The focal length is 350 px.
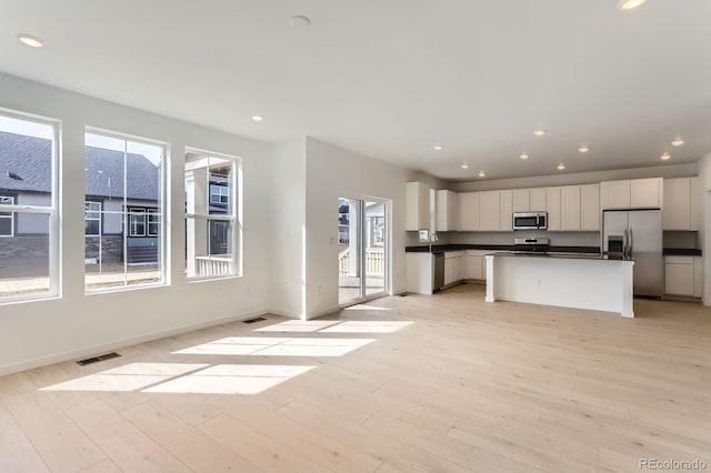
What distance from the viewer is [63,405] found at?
2.58m

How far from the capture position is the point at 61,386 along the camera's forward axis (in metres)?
2.89

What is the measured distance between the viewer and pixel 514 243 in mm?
8586

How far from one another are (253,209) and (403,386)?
137 inches

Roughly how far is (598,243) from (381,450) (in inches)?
305

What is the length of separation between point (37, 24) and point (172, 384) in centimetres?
278

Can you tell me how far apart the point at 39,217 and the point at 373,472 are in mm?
3780

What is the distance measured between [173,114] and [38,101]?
3.95ft

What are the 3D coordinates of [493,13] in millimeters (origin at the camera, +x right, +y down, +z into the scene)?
(863, -1390, 2197)

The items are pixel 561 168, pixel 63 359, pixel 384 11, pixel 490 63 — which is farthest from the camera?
pixel 561 168

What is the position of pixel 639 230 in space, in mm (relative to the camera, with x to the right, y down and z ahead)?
(5333, -115, 6617)

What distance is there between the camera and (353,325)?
480 centimetres

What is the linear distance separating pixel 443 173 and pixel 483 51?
5510 mm

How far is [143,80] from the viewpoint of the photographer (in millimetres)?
3189

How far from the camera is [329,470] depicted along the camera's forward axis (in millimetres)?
1903

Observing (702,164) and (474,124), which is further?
(702,164)

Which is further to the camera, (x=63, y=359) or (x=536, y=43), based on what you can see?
(x=63, y=359)

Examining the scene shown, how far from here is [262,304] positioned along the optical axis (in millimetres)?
5426

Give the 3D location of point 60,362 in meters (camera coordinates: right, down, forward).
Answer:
(-2.84, 1.22, 3.40)

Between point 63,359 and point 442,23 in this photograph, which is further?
point 63,359

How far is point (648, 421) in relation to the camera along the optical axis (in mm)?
2385

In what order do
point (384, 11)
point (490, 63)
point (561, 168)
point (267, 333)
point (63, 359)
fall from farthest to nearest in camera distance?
point (561, 168), point (267, 333), point (63, 359), point (490, 63), point (384, 11)

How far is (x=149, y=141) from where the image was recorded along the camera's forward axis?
4164mm
